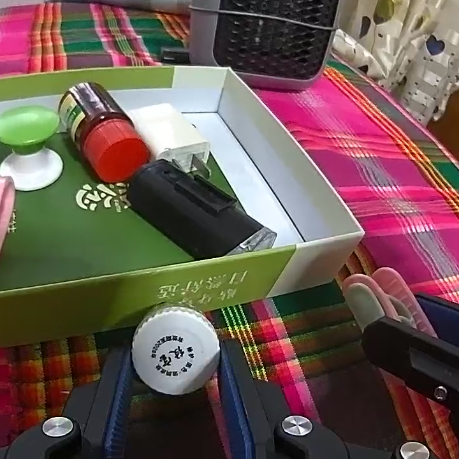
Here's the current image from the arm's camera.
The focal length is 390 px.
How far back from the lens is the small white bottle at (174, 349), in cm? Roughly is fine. About 11 cm from the camera.
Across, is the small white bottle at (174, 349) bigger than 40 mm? No.
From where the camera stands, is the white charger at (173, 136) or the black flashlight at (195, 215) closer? The black flashlight is closer.
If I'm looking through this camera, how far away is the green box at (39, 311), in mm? The camera is 119 mm from the green box at (39, 311).
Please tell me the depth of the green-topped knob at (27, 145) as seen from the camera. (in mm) I'd estimate 169 mm.
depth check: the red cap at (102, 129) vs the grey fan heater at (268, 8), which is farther The grey fan heater, by depth.
